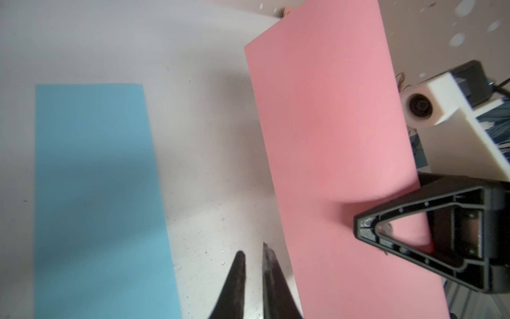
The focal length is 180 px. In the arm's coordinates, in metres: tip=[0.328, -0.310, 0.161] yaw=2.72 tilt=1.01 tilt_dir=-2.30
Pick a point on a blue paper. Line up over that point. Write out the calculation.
Blue paper: pixel (97, 193)
Spot straight below the gripper: (200, 254)
Error right in the picture ~ -0.117 m
Error up in the picture ~ 0.055 m
Picture right, in the arm's axes = (cos(yaw), sin(yaw)) = (cos(2.72), sin(2.72)) = (-0.912, 0.409)
Picture up, in the arm's axes = (-sin(yaw), cos(yaw)) = (-0.409, -0.912)
Move = error right * picture right + error up * picture up = -0.117 * (-0.912, 0.409) + 0.055 * (-0.409, -0.912) = (0.084, -0.098) m
New position = tip + move = (0.328, -0.310) + (0.084, -0.098) = (0.412, -0.408) m
Distance to move = sqrt(0.084**2 + (-0.098)**2) = 0.129 m
Lined up already (within 0.02 m)? 0.129 >= 0.02, so no
